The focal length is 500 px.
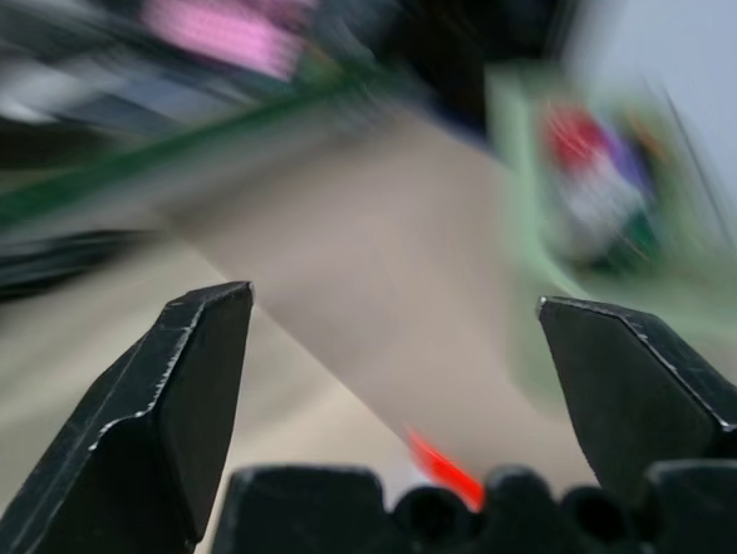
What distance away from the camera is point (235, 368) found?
91 millimetres

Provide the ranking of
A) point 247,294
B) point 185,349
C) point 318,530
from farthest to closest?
1. point 247,294
2. point 185,349
3. point 318,530

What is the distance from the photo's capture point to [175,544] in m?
0.07

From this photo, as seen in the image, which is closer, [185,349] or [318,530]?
[318,530]

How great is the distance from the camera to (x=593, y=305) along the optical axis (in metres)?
0.09

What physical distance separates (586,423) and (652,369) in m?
0.02

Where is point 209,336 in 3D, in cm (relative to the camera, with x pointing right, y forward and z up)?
(-2.4, 7.6, -0.9)

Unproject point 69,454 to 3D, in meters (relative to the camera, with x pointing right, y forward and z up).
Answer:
(-0.034, 0.055, -0.020)

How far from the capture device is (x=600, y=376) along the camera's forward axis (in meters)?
0.08

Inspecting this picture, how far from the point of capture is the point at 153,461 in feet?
0.20

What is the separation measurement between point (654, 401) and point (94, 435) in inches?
2.85

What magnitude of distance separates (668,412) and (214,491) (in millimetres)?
66

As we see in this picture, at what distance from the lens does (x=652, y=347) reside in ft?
0.23

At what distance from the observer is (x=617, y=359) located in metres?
0.08

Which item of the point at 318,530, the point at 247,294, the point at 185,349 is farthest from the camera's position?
the point at 247,294

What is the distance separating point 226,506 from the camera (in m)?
0.05

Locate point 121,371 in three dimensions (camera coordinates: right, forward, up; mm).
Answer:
(-32, 63, -12)

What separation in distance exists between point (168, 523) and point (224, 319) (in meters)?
0.03

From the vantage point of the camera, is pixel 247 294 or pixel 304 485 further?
pixel 247 294

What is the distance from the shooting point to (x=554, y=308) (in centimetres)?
10.1

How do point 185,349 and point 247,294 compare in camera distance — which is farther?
point 247,294
